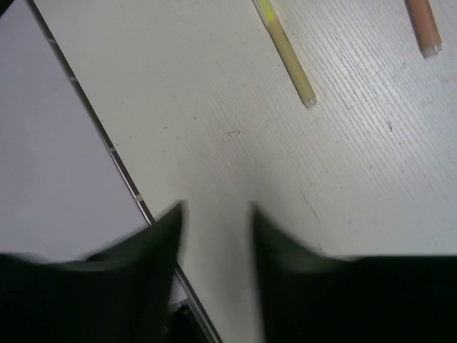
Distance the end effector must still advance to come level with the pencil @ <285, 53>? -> About 156 millimeters along the axis.
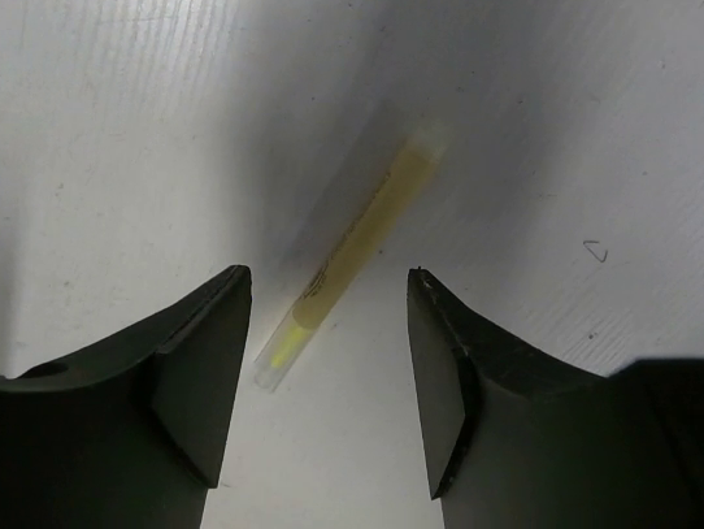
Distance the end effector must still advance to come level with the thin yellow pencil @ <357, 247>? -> About 17 millimeters along the axis.
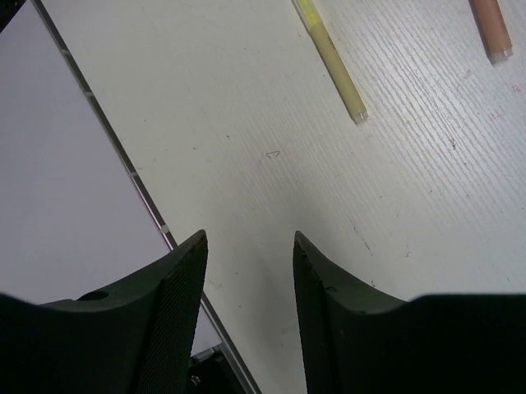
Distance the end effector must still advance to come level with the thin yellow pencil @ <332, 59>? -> About 157 millimeters along the axis.
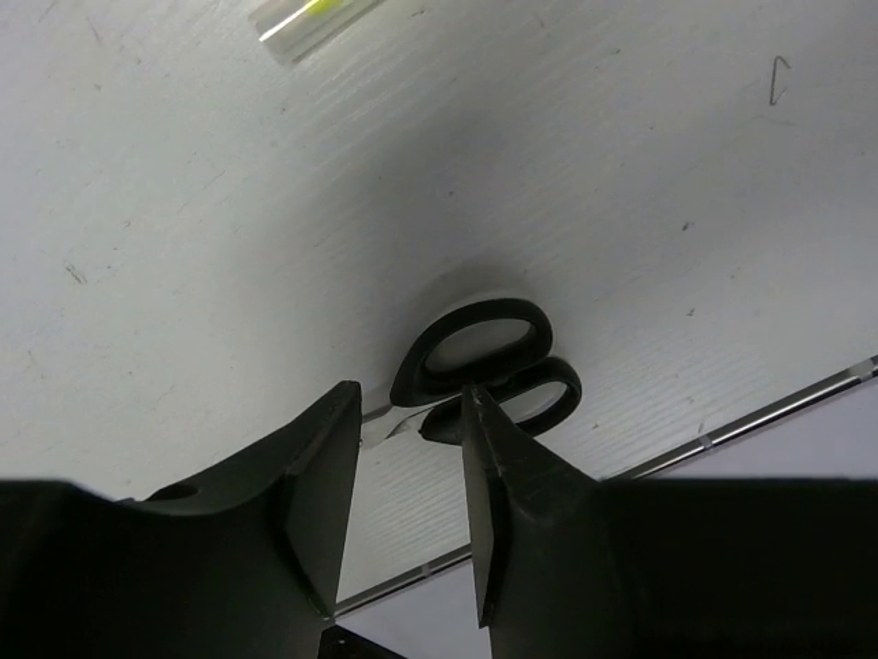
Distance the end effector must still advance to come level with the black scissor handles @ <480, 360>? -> About 32 millimeters along the axis.
